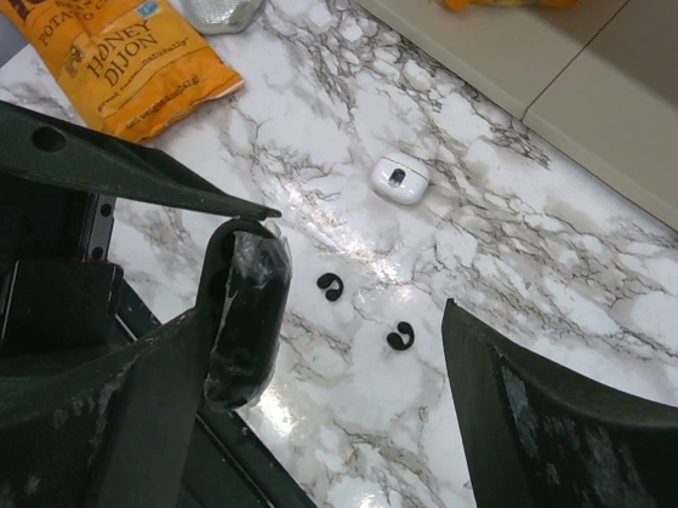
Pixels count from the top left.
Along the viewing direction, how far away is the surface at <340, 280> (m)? 0.458 meters
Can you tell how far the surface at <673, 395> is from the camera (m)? 0.401 meters
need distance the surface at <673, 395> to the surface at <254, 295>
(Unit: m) 0.411 meters
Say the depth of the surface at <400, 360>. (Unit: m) 0.437 meters
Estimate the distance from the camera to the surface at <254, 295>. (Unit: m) 0.163 meters
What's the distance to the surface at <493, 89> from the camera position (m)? 0.466 meters
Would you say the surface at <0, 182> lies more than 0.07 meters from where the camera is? yes
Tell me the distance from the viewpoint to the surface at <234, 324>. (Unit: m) 0.164 meters
